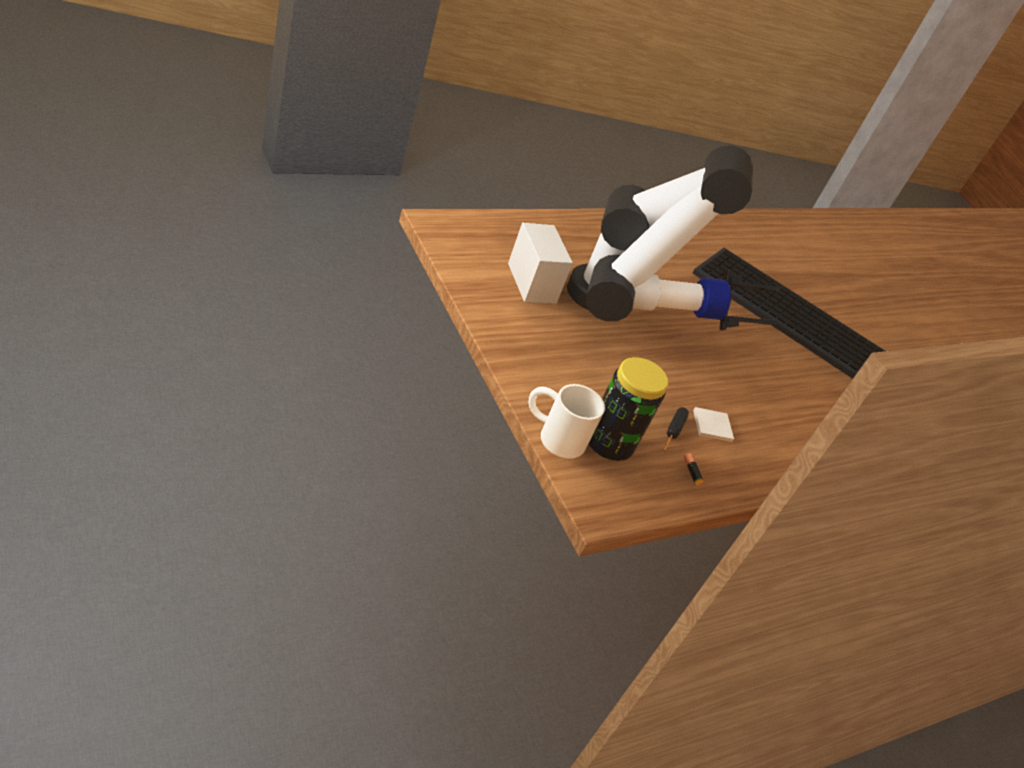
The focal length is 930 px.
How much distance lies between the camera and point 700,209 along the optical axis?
1434mm

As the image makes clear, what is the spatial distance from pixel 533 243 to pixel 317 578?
34.62 inches

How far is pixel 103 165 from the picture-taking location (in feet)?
9.010

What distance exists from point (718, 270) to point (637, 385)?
61.4cm

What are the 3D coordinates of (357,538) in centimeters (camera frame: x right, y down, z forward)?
(-34.0, 34.0, 204.8)

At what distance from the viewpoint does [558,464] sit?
1.308m

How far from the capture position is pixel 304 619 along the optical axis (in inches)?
73.64

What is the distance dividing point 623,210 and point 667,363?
10.47 inches

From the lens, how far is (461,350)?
8.539 feet

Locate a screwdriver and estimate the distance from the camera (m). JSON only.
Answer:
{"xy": [677, 424], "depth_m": 1.415}

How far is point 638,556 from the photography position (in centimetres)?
224.1

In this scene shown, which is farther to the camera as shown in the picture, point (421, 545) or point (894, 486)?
point (421, 545)

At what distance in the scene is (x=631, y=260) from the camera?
1470 mm

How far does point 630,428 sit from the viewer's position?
50.87 inches

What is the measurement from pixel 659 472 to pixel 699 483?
0.060 meters

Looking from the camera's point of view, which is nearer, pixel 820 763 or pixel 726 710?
pixel 726 710

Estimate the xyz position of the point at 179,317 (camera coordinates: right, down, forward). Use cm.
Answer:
(-85.1, -17.0, 238.3)

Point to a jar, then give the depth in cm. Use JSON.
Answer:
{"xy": [628, 408], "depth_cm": 127.0}

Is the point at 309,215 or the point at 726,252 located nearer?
the point at 726,252
